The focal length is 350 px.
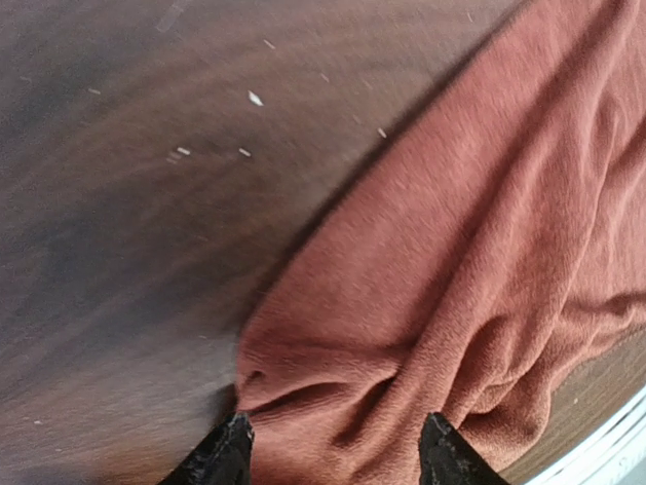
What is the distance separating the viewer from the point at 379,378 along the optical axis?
13.5 cm

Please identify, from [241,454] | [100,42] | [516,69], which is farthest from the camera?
[516,69]

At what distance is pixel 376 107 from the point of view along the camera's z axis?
0.429ft

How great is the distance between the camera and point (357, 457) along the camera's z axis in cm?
14.8

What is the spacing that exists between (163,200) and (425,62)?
0.123 meters

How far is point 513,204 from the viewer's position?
0.138 m

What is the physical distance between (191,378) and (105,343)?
43mm

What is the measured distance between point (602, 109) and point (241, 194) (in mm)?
202

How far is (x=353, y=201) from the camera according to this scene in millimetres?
135

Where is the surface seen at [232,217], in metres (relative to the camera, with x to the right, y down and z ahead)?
(-0.035, -0.010, 0.130)

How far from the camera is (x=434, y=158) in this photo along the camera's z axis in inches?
5.36

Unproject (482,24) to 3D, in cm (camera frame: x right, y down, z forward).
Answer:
(7.5, -10.5, 13.0)

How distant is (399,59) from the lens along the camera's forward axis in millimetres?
129

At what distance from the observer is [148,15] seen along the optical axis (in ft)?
0.370

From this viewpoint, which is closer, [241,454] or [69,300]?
[241,454]

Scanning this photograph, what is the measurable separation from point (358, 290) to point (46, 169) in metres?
0.148

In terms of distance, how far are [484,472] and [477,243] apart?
98 mm

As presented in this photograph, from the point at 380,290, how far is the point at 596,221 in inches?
5.30

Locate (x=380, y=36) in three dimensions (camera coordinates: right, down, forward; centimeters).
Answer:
(2.4, -8.7, 12.6)

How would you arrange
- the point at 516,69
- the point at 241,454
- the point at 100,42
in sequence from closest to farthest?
the point at 241,454 < the point at 100,42 < the point at 516,69

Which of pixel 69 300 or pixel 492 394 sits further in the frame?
pixel 492 394

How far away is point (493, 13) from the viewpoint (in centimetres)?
13.0

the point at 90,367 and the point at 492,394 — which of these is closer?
the point at 90,367
